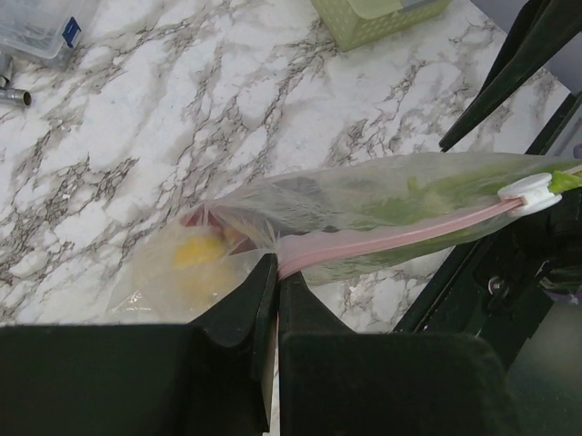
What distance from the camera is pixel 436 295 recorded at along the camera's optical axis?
1.538 feet

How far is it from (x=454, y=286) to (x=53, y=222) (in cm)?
50.3

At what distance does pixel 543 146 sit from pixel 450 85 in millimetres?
174

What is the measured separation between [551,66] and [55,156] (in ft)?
2.470

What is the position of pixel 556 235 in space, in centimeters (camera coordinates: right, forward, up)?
(29.5, 39.4, -1.5)

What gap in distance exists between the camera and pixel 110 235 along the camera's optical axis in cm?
41.2

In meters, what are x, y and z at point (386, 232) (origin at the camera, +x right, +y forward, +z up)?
(0.032, 0.122, -0.004)

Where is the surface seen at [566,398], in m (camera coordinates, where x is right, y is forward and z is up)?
(0.359, 0.463, -0.231)

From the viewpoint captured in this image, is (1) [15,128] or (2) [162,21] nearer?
(1) [15,128]

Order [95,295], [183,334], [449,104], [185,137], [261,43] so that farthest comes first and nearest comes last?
[449,104], [261,43], [185,137], [95,295], [183,334]

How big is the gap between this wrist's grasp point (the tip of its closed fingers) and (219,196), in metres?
0.308

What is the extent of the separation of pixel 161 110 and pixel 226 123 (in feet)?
0.275

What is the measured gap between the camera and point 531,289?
0.486 metres

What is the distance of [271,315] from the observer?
0.278ft

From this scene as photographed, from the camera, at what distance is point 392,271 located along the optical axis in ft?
1.513

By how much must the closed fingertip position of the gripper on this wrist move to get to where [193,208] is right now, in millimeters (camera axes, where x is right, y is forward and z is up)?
(-115, 284, 36)

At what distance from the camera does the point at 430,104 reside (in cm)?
52.3

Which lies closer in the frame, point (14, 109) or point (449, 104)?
point (14, 109)

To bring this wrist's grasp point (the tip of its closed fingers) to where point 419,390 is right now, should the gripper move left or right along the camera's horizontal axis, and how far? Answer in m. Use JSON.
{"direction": "right", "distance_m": 0.017}

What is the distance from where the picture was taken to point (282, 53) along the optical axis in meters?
0.498

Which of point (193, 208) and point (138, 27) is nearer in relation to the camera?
point (193, 208)

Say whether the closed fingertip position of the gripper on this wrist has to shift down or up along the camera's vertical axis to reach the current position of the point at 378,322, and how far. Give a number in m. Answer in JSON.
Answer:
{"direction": "down", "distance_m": 0.106}

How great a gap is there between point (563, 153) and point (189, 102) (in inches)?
22.15

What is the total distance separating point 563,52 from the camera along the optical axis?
22.62 inches

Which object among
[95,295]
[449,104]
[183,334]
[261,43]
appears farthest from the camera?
[449,104]

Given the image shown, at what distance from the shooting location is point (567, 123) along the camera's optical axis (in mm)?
561

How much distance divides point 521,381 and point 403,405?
551mm
